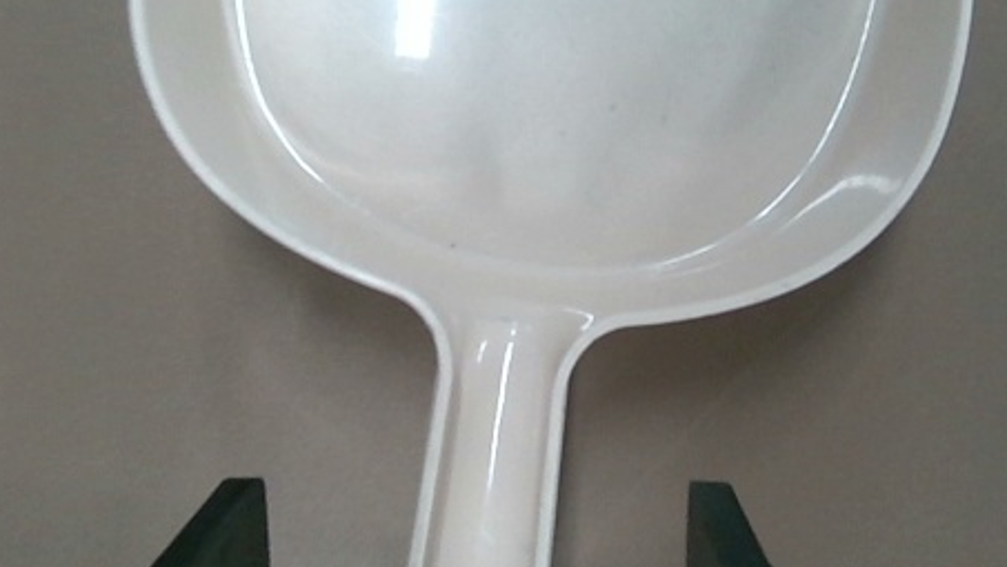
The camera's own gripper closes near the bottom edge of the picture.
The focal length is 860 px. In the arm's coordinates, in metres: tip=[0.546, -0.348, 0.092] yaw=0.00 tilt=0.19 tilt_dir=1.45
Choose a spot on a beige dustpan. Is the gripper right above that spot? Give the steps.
Beige dustpan: at (545, 34)
Spot straight below the gripper: (482, 498)
Gap right in the image: about 0.020 m
Gap up in the image: about 0.128 m
Image right, in the arm's axes = (cos(yaw), sin(yaw)) = (cos(0.00), sin(0.00)) = (1.000, 0.000)
Image up, in the arm's axes = (-sin(yaw), cos(yaw)) = (0.000, 1.000)
Move = gap right * image right + gap up * image up = 0.020 * (1.000, 0.000) + 0.128 * (0.000, 1.000) = (0.020, 0.128) m
New position = tip + move = (0.546, -0.348) + (0.020, 0.128) = (0.566, -0.220) m
Length of the move = sqrt(0.020^2 + 0.128^2) = 0.130 m
Lined up (within 0.02 m)? 0.130 >= 0.02, so no
